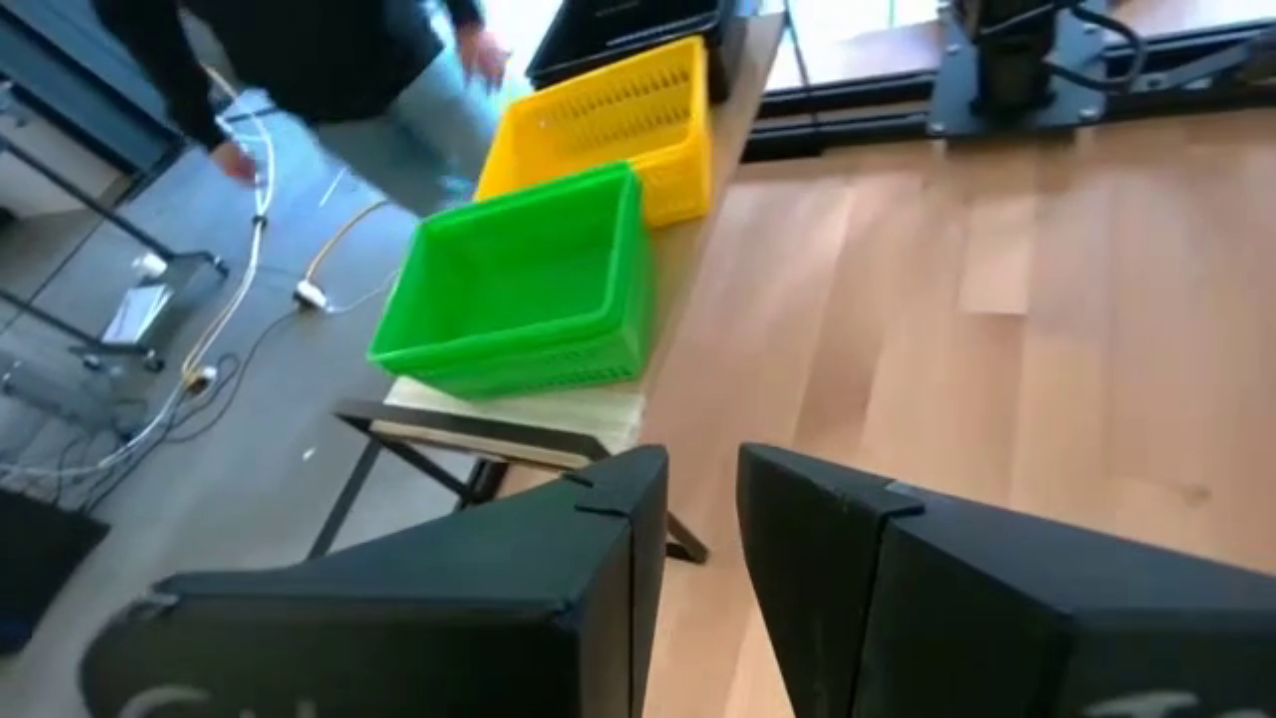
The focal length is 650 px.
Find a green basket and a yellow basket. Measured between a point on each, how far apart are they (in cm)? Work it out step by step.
Green basket: pixel (521, 308), depth ≈ 42.4 cm
Yellow basket: pixel (627, 112), depth ≈ 46.6 cm
Gap in the image plane ≈ 16.0 cm
Depth gap = 46.6 − 42.4 = 4.2 cm
Total distance = √(gap in the image plane² + depth gap²) = √(16.0² + 4.2²) = 16.5 cm
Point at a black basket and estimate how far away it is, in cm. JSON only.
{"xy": [583, 30], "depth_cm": 52.7}
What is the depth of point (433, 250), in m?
0.419
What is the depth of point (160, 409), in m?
2.090
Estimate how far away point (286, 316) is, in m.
2.153
